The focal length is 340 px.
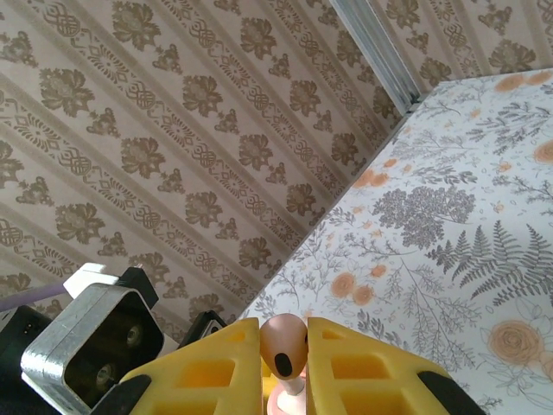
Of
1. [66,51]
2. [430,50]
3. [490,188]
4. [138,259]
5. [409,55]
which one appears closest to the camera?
[490,188]

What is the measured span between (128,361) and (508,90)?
23.95 inches

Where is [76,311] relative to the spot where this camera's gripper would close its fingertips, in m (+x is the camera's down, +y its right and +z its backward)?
(0.006, -0.082, -0.039)

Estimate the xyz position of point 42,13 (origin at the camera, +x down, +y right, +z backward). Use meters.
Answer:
(-0.264, -0.322, -0.455)

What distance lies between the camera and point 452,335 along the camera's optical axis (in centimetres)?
33.5

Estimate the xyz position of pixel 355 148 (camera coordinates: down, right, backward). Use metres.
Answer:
(-0.125, 0.162, -0.716)

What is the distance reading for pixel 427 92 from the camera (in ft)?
2.307

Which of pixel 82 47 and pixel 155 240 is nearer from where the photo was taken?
pixel 82 47

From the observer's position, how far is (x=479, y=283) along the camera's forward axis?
351 mm

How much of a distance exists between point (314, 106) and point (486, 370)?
0.509m

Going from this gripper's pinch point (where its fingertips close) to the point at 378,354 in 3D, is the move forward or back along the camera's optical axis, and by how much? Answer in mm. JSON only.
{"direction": "back", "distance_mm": 23}

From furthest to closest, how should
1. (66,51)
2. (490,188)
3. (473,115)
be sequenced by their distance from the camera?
1. (473,115)
2. (66,51)
3. (490,188)

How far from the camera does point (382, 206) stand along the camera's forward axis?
53.2 centimetres

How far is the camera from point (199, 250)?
2.020 feet

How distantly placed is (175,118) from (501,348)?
1.725 feet

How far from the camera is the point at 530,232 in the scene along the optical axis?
1.147ft

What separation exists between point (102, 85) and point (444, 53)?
0.575 metres

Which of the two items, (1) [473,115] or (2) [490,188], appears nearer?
(2) [490,188]

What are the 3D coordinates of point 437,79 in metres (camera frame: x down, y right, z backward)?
(-0.250, 0.312, -0.658)

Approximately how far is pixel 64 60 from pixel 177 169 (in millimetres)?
220

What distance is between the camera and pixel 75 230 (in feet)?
1.719

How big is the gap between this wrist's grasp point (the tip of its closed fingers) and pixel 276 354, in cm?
1.0

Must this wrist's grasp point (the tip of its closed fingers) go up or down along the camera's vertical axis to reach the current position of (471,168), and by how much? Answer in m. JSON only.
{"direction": "up", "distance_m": 0.089}

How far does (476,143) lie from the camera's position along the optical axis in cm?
48.4

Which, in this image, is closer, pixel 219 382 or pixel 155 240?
pixel 219 382

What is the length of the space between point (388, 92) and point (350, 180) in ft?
0.674

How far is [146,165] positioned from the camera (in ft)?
1.803
